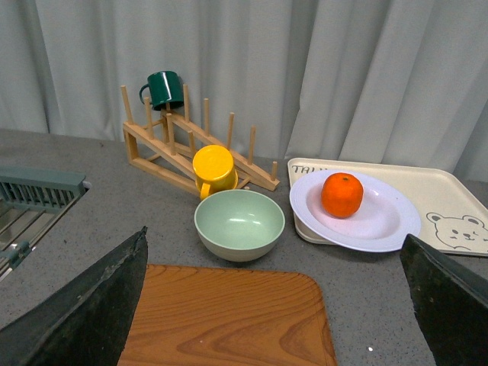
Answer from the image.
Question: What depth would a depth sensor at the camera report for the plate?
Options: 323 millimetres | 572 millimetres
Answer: 572 millimetres

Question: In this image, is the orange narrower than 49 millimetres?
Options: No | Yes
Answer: No

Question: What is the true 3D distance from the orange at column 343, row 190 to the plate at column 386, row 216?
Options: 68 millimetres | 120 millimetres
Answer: 120 millimetres

